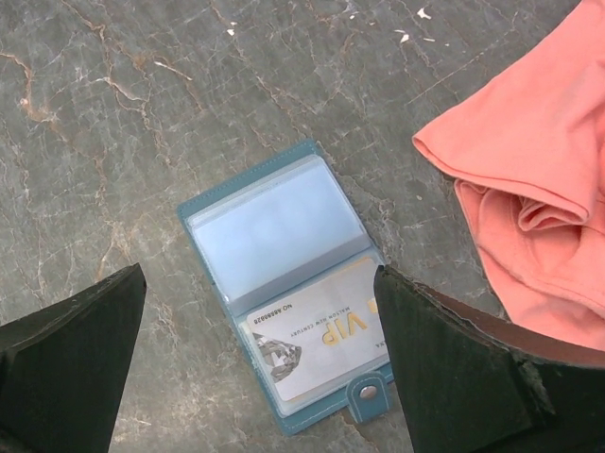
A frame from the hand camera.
Guess how far the card holder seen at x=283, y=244 is from the lens. Round it. -> ~0.25 m
Please report the left/right offset of the salmon-pink cloth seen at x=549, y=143 from the gripper. Round it. -> right by 0.16 m
How far to go forward till I'm level with the salmon-pink cloth? Round it. -> ~0.10 m
am I lined up on the card holder to within 0.03 m -> no
